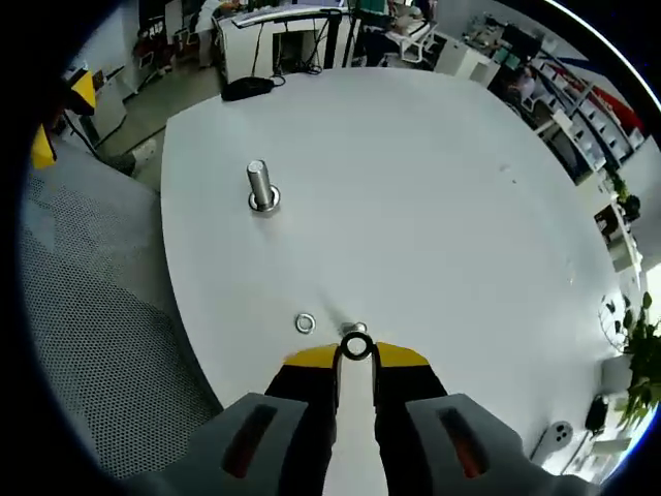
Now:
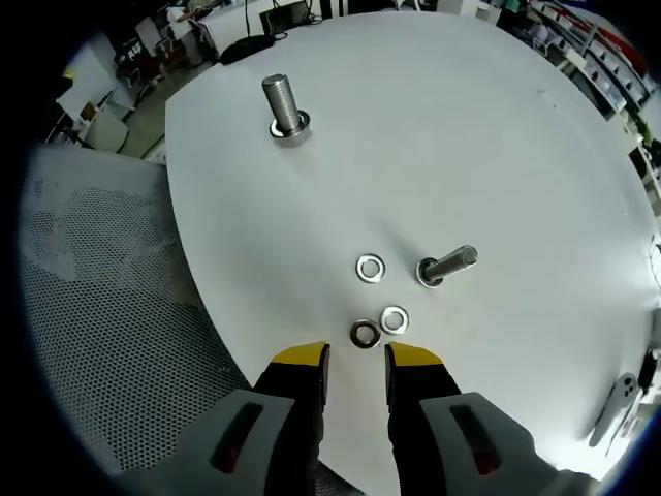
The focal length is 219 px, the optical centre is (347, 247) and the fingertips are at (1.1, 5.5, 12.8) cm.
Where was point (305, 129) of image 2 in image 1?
[276, 205]
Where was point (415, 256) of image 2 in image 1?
[342, 319]
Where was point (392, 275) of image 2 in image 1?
[322, 329]
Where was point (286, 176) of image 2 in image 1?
[257, 243]
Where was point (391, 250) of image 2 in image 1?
[325, 312]
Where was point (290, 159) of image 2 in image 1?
[262, 230]
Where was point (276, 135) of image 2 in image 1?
[252, 207]
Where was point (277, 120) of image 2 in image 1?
[255, 195]
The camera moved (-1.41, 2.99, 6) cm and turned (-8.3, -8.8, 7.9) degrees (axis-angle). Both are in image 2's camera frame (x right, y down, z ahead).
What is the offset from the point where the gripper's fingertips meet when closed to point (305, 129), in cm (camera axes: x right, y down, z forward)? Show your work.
Same point in image 1: (276, 205)
Lens distortion: too large to triangulate
Estimated depth ≈ 16.0 cm
Right of the camera ≈ -3.5 cm
Down from the camera ≈ -9.8 cm
From the fingertips = (right, down, depth) - fingertips = (-3.5, -9.8, 16.0) - (1.1, 5.5, 12.8) = (-4.6, -15.3, 3.2) cm
Would closing now pinch that exact spot? no
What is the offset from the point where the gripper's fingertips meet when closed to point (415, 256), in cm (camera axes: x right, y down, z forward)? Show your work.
Same point in image 1: (342, 319)
Lens distortion: too large to triangulate
Estimated depth ≈ 14.4 cm
Right of the camera = (x - centre x) · depth / focal length = (415 - 347) · 14.4 / 219 = 4.5 cm
Down from the camera = (y - centre y) · depth / focal length = (256 - 247) · 14.4 / 219 = 0.6 cm
From the fingertips = (right, down, depth) - fingertips = (4.5, 0.6, 14.4) - (1.1, 5.5, 12.8) = (3.4, -4.9, 1.6) cm
Would closing now pinch that exact spot? no
